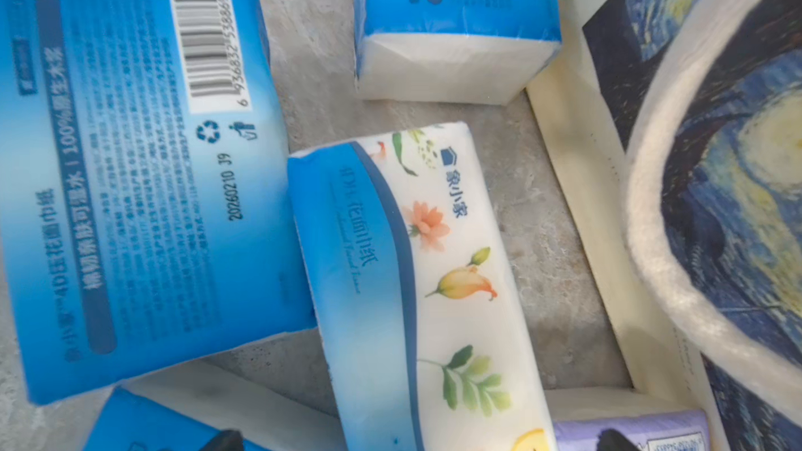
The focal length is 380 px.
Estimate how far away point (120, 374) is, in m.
0.118
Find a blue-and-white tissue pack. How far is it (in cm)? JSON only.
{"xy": [140, 146], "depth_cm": 12.4}
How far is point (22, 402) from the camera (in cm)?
16.6
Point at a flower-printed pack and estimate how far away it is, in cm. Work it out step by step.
Location: (426, 342)
Endpoints: (331, 376), (525, 325)
Span in the image = sqrt((525 - 331)**2 + (376 - 325)**2) = 201 px
Physical span ~ 6.4 cm
Distance from the camera = focal length * physical span / span in the image = 380 * 6.4 / 201 = 12.1 cm
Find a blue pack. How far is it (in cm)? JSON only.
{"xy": [143, 439], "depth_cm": 12.0}
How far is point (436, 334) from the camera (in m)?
0.121
